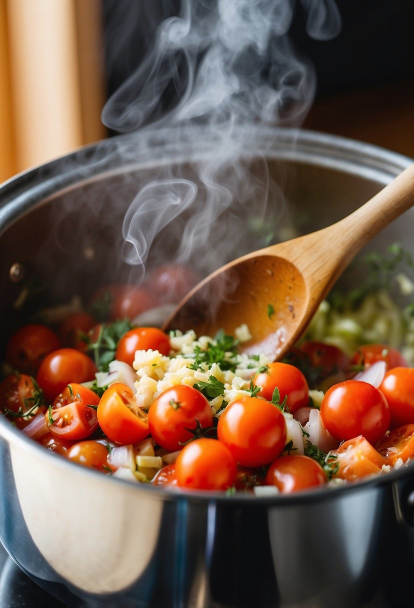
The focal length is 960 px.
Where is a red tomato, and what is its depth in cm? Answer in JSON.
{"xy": [252, 431], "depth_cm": 38.2}
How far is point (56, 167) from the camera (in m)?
0.496
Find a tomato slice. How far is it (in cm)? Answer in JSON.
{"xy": [358, 459], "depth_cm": 39.6}
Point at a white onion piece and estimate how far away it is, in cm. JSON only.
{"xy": [155, 315], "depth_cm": 53.3}
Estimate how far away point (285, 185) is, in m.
0.539
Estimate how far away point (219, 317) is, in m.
0.516
